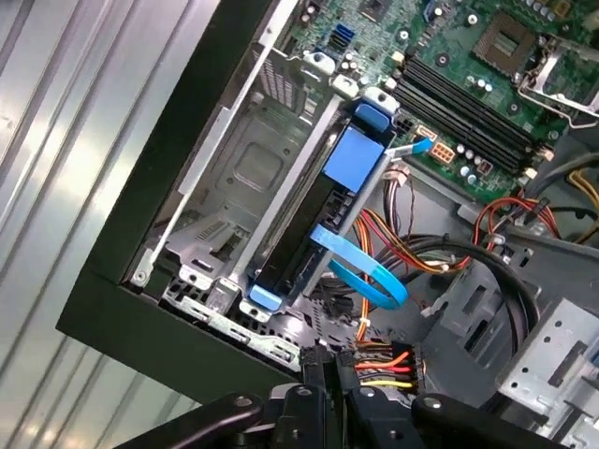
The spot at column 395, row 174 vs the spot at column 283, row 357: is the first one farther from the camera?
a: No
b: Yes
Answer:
b: Yes
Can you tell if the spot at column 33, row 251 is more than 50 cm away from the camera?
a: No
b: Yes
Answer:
a: No
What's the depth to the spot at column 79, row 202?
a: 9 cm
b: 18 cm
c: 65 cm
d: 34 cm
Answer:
d: 34 cm
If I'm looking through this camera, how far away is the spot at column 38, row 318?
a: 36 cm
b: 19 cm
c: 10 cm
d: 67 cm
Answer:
a: 36 cm
